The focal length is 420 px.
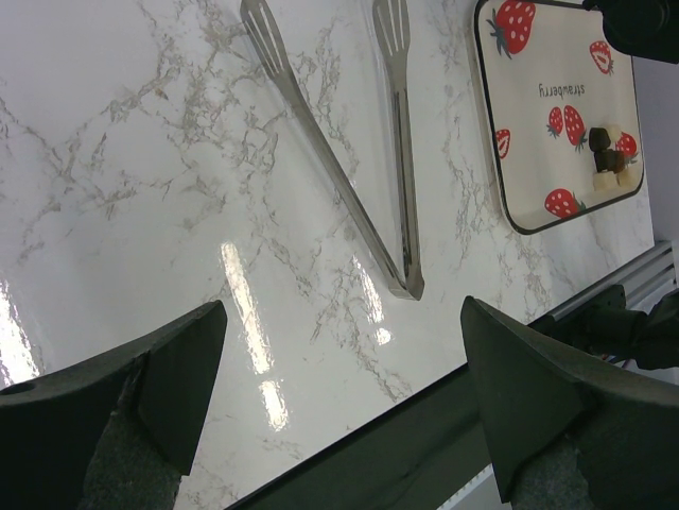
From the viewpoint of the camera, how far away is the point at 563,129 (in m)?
0.538

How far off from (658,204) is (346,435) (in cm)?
69.7

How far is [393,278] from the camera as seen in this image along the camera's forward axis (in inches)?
14.78

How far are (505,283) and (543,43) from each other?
1.001ft

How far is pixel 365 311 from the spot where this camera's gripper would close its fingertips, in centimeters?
22.5

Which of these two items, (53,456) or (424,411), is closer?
(53,456)

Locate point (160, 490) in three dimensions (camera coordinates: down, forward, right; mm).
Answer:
(55, 97, -44)

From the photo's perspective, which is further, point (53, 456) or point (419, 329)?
point (419, 329)

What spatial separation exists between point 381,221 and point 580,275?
1.152 feet

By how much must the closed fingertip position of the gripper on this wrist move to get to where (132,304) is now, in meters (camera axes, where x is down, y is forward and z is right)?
(0.013, 0.121, -0.138)

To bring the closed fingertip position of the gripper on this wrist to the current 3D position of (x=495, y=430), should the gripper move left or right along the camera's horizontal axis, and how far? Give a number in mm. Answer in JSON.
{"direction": "right", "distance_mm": 44}

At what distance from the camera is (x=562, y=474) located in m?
0.080

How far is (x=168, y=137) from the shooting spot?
0.924 feet

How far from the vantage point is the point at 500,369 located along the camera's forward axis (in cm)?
11.2

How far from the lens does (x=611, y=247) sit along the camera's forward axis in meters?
0.614

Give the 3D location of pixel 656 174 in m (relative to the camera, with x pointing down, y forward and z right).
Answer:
(-0.140, 0.706, 0.534)

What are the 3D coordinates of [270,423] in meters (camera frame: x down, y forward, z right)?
(0.130, 0.323, -0.059)

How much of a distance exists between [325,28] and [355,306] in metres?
0.238

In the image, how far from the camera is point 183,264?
0.288m

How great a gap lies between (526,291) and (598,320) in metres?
0.127

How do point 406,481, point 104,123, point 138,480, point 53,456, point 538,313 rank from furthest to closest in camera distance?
point 538,313 > point 406,481 > point 104,123 > point 138,480 > point 53,456

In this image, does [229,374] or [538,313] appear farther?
[538,313]

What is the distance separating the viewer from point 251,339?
314 mm

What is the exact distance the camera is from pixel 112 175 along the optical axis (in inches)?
10.39

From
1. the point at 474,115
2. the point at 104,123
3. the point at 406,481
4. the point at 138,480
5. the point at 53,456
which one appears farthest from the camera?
the point at 474,115

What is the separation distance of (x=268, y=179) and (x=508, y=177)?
0.292 meters

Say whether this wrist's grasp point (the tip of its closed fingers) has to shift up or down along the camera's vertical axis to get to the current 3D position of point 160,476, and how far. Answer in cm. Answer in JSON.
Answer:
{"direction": "down", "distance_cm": 3.3}
